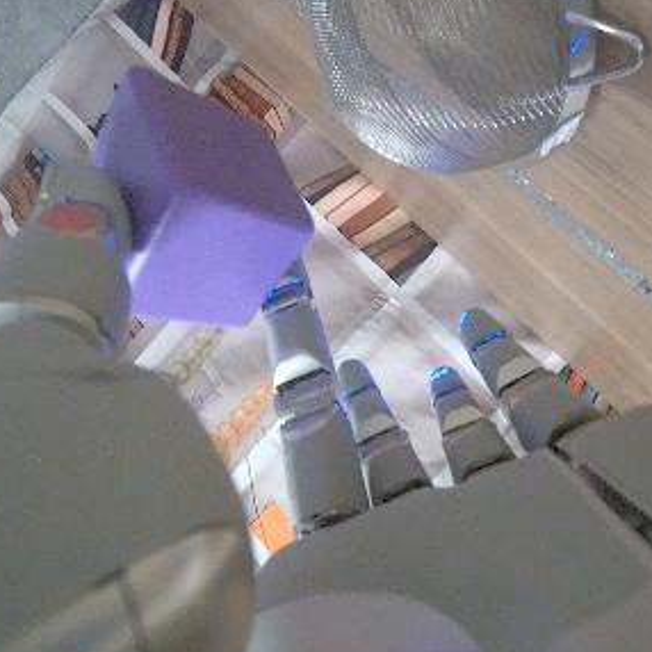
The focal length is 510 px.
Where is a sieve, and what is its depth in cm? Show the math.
Location: (459, 28)
Edge pixels: (318, 60), (641, 60)
Span in pixels = 641 - 318 = 323 px
True span ≈ 12.2 cm
Distance from the camera = focal length × true span / span in pixels = 510 × 12.2 / 323 = 19.3 cm
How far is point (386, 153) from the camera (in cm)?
22.6
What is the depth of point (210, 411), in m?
0.62
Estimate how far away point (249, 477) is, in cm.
59.6
